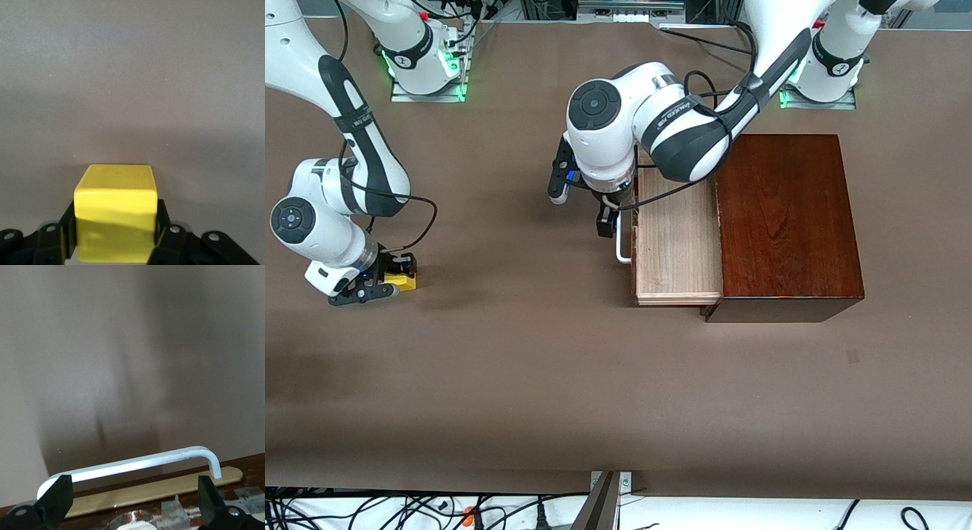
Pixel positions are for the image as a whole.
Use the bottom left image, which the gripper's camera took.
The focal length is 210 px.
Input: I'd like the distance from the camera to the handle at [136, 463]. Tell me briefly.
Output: Somewhere near 7.6 inches.
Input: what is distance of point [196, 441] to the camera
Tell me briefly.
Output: 13.0 inches from the camera.
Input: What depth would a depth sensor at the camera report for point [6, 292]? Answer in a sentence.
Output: Its depth is about 12.0 inches.
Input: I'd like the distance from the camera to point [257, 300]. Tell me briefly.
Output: Depth: 11.8 inches.
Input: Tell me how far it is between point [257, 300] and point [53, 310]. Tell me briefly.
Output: Straight line: 11.6 inches.
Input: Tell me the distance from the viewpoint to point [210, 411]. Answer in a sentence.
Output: Its depth is about 12.7 inches.
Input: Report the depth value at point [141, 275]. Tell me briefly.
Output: Somewhere near 11.8 inches.
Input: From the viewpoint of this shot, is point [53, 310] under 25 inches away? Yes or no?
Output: yes
